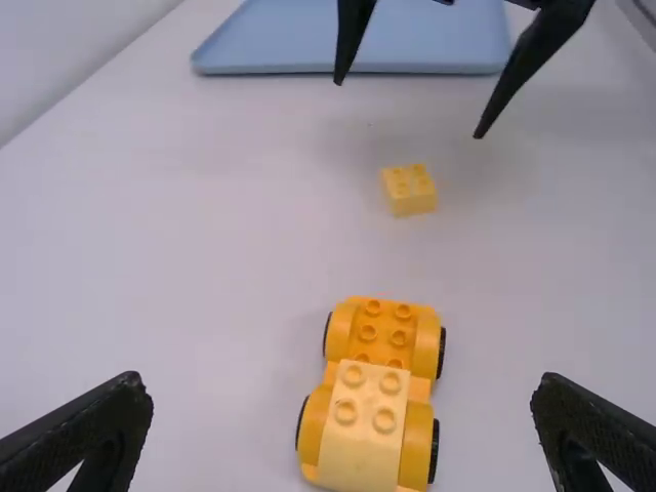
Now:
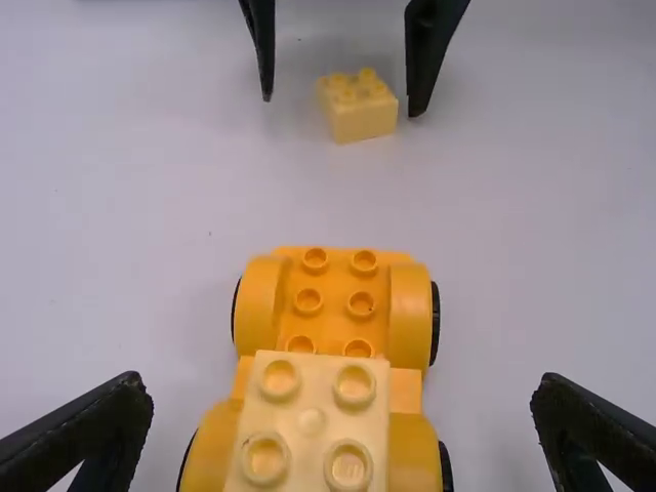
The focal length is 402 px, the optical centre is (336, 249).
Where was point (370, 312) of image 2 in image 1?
[403, 342]
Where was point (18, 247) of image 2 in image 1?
[185, 277]
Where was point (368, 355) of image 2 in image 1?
[400, 367]
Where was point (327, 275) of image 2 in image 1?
[380, 317]
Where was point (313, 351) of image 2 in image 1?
[369, 362]
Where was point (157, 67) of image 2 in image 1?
[264, 143]
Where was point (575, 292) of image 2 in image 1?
[544, 342]
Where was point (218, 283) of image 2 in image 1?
[310, 313]
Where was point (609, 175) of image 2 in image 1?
[590, 257]
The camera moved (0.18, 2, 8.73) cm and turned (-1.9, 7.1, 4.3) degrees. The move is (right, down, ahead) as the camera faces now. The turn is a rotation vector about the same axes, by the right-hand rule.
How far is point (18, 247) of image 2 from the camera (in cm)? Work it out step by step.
Match in image 1: (185, 277)
Lens distortion: small
With the camera's turn undone = (185, 277) rotated by (1.9, -7.1, -4.3) degrees = (128, 279)
Disparity in x = 128 - 18 = 110 px
Pixels from centre = 128 - 336 = -208 px
Depth = (focal length * move right - pixels from centre * move ahead) / disparity = (402 * 0.18 - (-208) * 8.73) / 110 = (72.36 - (-1815.84)) / 110 = 1888.2 / 110 = 17.2 cm
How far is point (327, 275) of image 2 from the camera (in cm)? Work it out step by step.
Match in image 1: (380, 317)
Lens distortion: small
With the camera's turn undone = (380, 317) rotated by (1.9, -7.1, -4.3) degrees = (334, 301)
Disparity in y = 301 - 275 = 26 px
Pixels from centre = 301 - 249 = 52 px
Depth = (focal length * move down - pixels from centre * move ahead) / disparity = (402 * 2 - 52 * 8.73) / 26 = (804 - 453.96) / 26 = 350.04 / 26 = 13.5 cm
